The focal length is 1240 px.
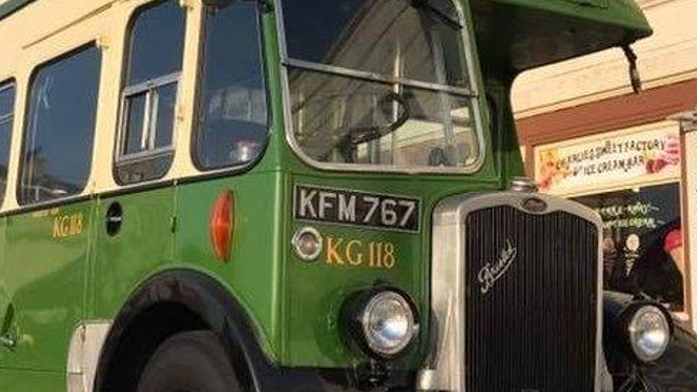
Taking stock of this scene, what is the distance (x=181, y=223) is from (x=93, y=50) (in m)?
1.54

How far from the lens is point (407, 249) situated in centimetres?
526

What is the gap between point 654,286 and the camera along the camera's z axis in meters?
14.9

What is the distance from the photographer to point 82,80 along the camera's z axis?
6.61 meters

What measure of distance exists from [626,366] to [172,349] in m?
2.08

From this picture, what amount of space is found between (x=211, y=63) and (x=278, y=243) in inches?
39.4

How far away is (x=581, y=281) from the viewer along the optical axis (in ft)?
18.0

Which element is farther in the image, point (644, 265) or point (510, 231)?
point (644, 265)

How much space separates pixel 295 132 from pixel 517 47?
1.92 metres

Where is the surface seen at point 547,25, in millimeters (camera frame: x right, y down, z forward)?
(1000, -862, 6315)

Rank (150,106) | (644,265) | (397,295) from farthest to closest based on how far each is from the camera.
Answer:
1. (644,265)
2. (150,106)
3. (397,295)

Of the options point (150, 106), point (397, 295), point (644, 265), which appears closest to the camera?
point (397, 295)

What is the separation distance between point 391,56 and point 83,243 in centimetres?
191

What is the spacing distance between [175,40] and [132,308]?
127 cm

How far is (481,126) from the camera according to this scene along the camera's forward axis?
571cm

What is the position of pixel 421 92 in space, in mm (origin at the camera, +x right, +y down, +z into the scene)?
(325, -464, 5562)

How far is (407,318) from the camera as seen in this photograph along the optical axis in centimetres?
496

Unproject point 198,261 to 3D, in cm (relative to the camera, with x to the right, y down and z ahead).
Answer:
(-65, 28, 530)

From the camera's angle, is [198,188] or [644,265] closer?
[198,188]

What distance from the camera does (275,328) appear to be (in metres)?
4.87

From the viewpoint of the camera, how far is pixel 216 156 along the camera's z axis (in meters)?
5.35

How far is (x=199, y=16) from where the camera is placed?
218 inches
